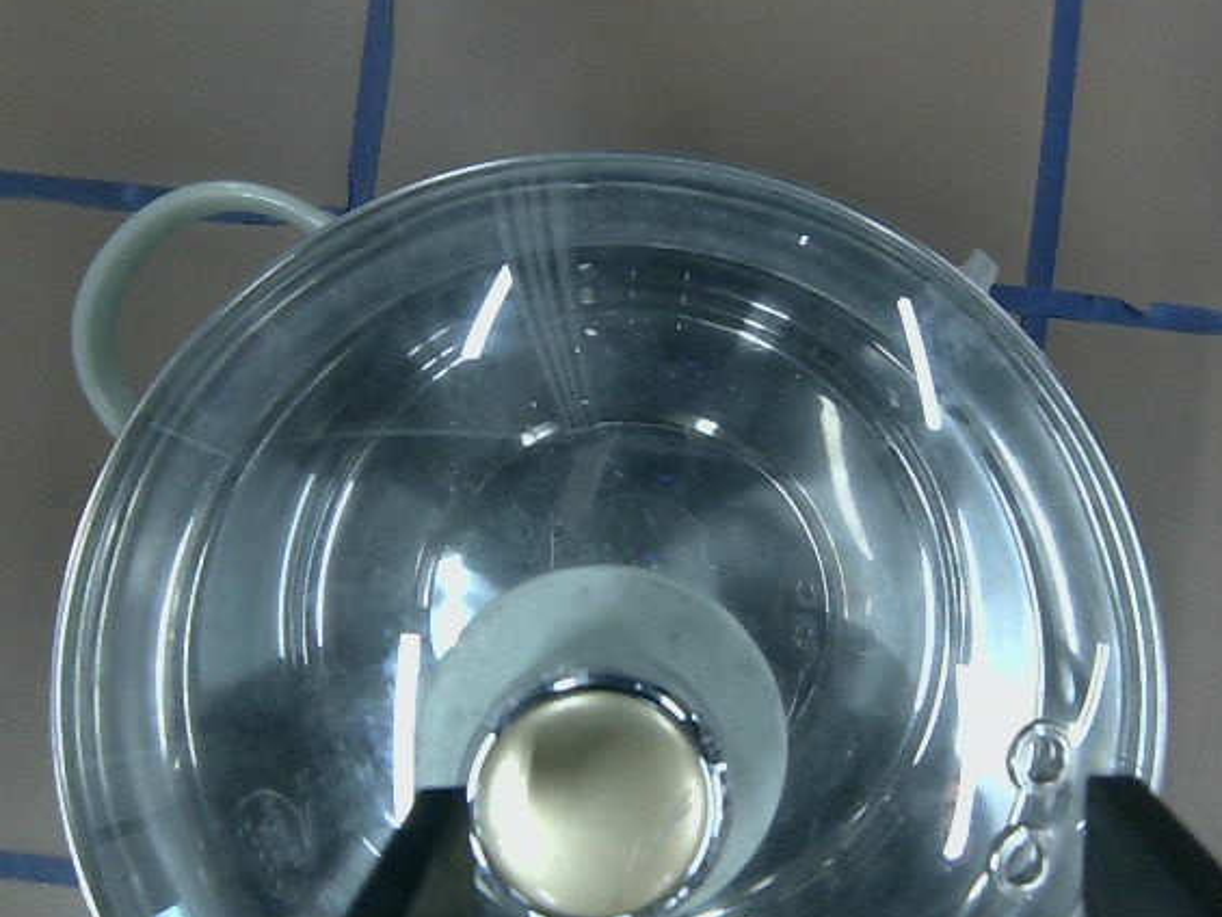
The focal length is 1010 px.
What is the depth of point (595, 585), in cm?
18.4
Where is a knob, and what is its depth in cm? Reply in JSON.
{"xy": [595, 794], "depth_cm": 16.1}
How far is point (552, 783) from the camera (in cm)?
16.0
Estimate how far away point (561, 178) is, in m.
0.219
